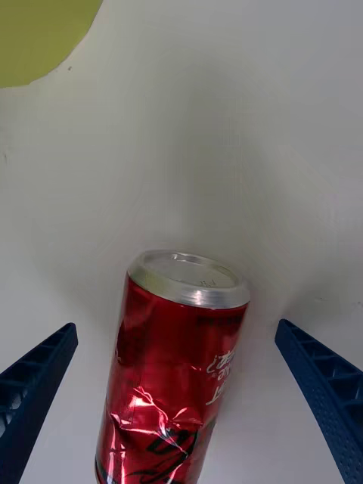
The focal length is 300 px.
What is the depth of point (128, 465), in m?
0.120
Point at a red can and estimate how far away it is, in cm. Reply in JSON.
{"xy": [178, 370], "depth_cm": 10.9}
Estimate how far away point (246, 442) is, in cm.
15.6
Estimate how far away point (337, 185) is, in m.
0.125
